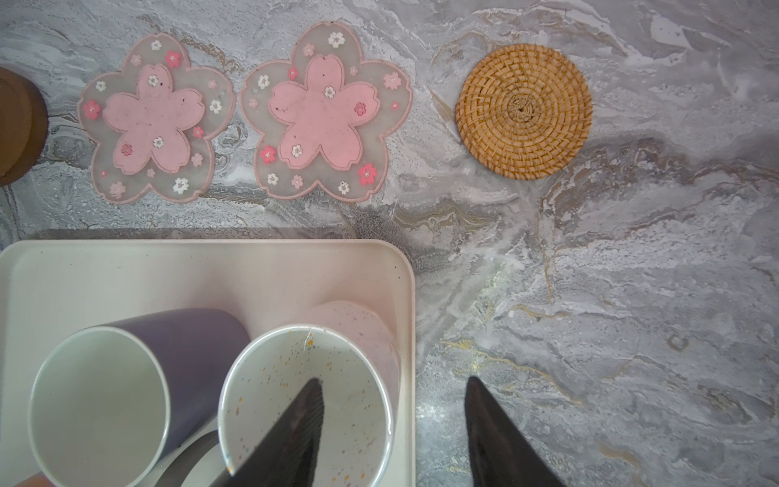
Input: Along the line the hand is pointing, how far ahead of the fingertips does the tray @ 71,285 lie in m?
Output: about 0.147 m
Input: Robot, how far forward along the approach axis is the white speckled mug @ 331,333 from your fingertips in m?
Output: about 0.040 m
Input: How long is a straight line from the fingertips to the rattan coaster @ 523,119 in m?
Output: about 0.224 m
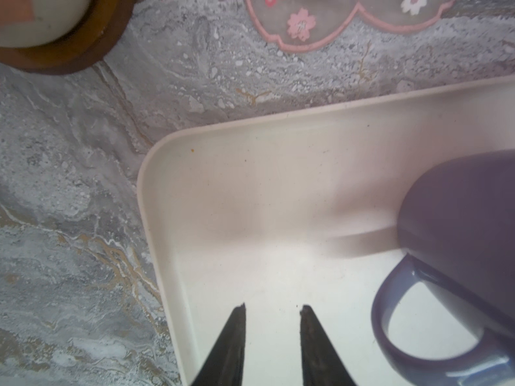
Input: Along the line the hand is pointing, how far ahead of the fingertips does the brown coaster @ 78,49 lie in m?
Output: about 0.078 m
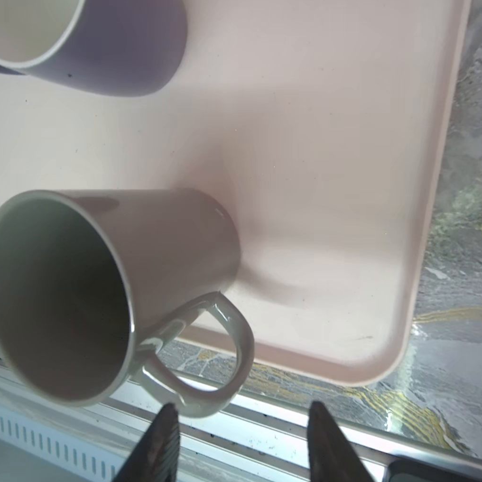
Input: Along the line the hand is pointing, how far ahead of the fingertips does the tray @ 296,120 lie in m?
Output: about 0.139 m
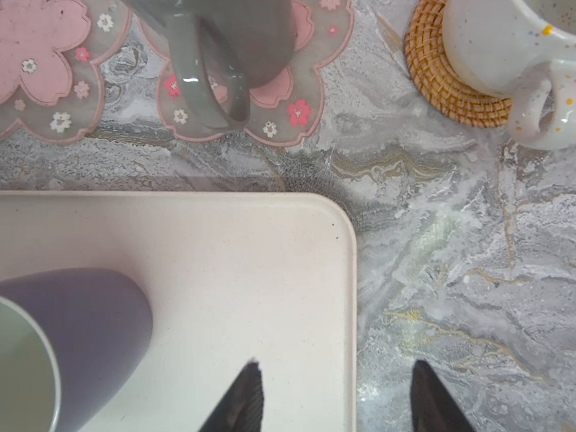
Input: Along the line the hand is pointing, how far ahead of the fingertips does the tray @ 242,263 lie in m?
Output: about 0.129 m
